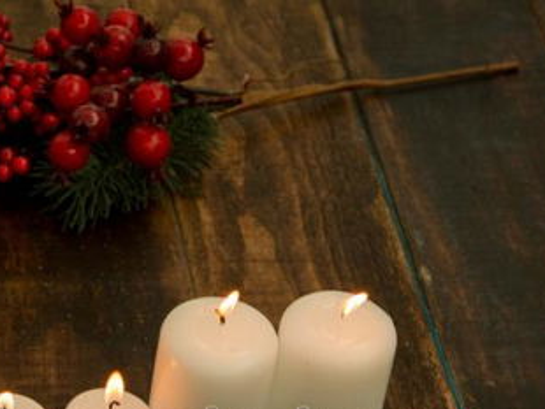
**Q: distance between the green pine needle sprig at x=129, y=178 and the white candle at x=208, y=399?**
22.6 centimetres

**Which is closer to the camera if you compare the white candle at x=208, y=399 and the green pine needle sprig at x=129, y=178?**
the white candle

